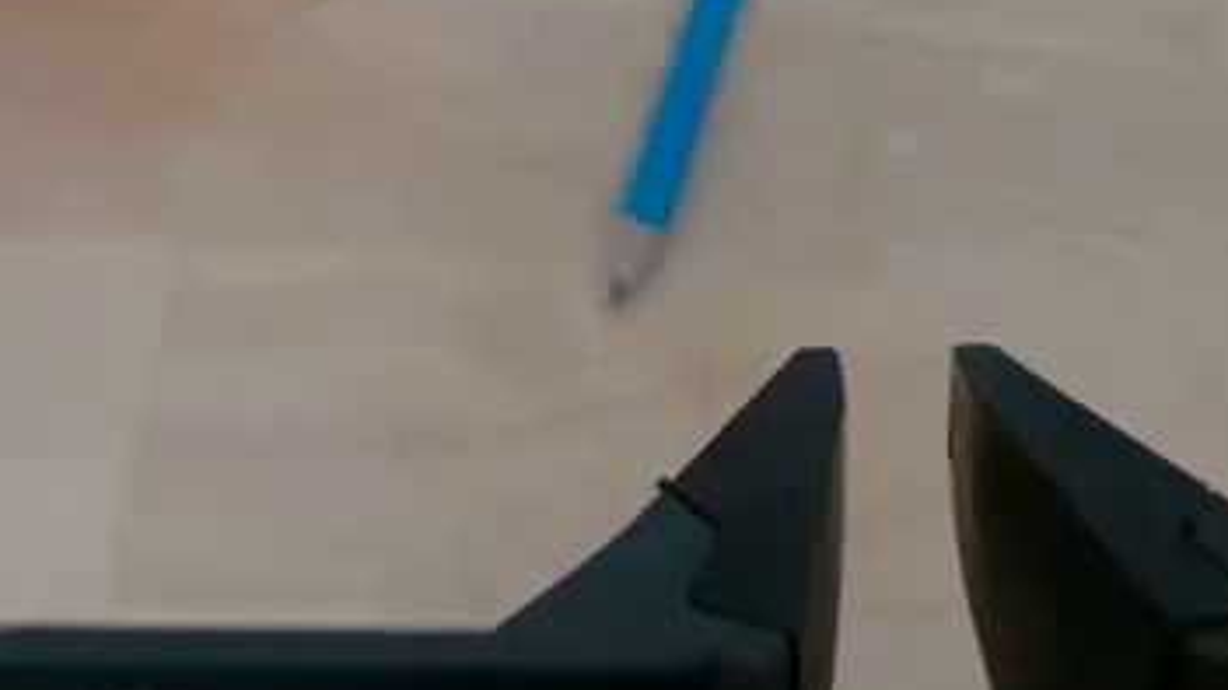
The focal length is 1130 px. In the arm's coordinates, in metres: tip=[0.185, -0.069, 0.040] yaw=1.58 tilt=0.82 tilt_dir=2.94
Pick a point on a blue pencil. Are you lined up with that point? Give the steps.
Blue pencil: at (711, 22)
Spot straight below the gripper: (766, 496)
Offset right in the image ≈ -0.010 m
Offset up in the image ≈ 0.080 m
Image right, in the arm's axes = (cos(yaw), sin(yaw)) = (cos(1.58), sin(1.58)) = (-0.009, 1.000)
Image up, in the arm's axes = (-sin(yaw), cos(yaw)) = (-1.000, -0.009)
Move = offset right * image right + offset up * image up = -0.010 * (-0.009, 1.000) + 0.080 * (-1.000, -0.009) = (-0.080, -0.011) m
New position = tip + move = (0.185, -0.069) + (-0.080, -0.011) = (0.105, -0.080) m
Length of the move = sqrt((-0.080)^2 + (-0.011)^2) = 0.081 m
Lined up (within 0.02 m)? 0.081 >= 0.02, so no
